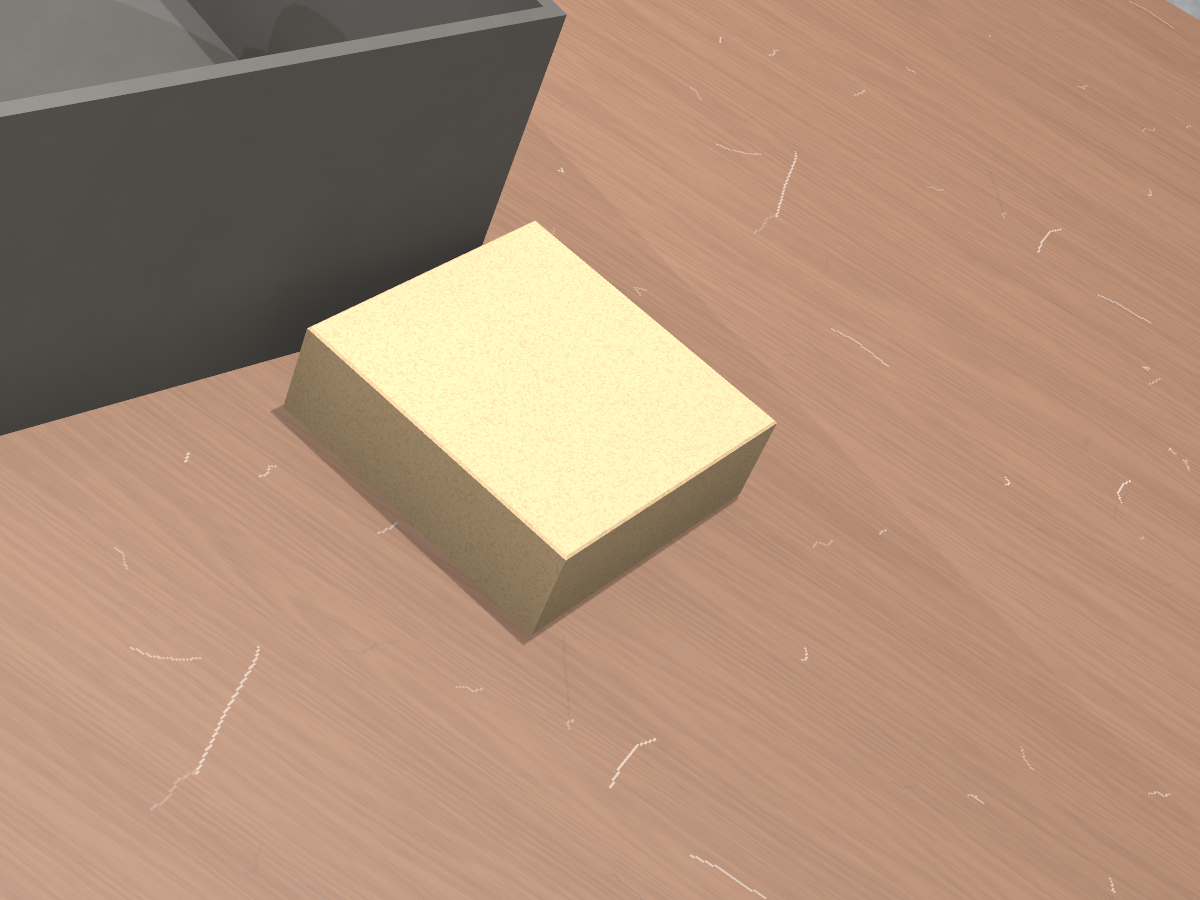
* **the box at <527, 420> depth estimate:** 25.2 inches.
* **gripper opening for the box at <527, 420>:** 4.6 inches.
